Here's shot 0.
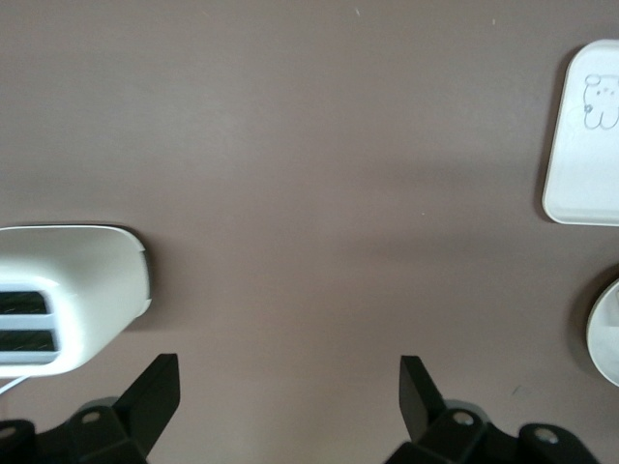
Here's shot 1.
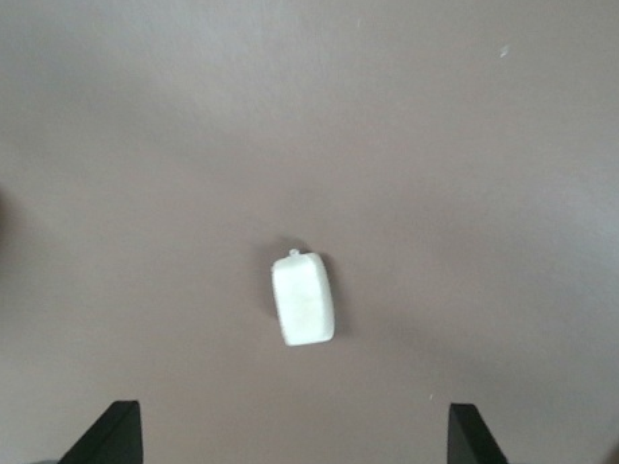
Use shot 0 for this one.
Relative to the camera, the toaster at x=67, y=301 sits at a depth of 36.1 centimetres.
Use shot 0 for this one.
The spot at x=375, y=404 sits 57.3 centimetres from the camera.
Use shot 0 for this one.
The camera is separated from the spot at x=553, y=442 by 9.1 centimetres.
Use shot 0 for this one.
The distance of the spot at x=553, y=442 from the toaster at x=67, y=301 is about 40.1 centimetres.
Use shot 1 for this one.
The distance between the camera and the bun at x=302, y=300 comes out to 36.6 centimetres.
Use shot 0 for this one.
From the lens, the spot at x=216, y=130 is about 47.6 centimetres away.
